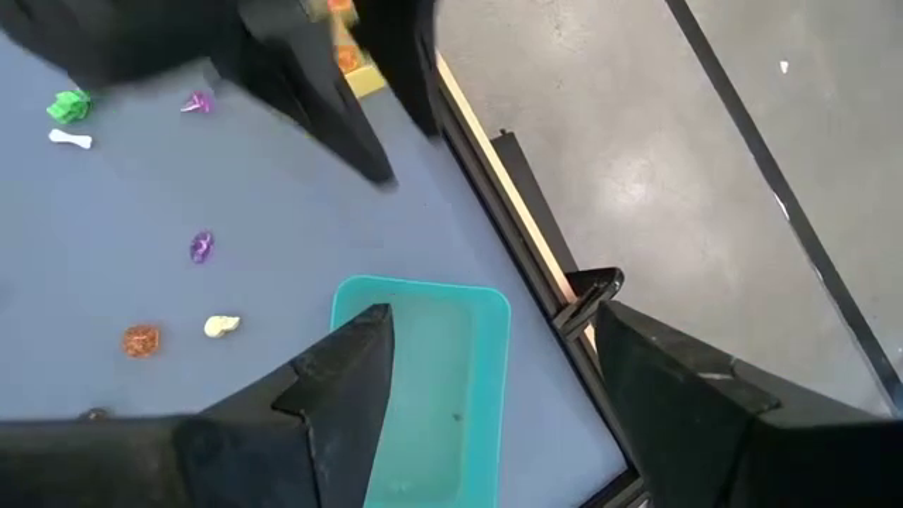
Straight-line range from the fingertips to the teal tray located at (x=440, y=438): 11.9 inches.
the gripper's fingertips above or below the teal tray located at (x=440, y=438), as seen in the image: Above.
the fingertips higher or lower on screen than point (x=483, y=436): Higher.
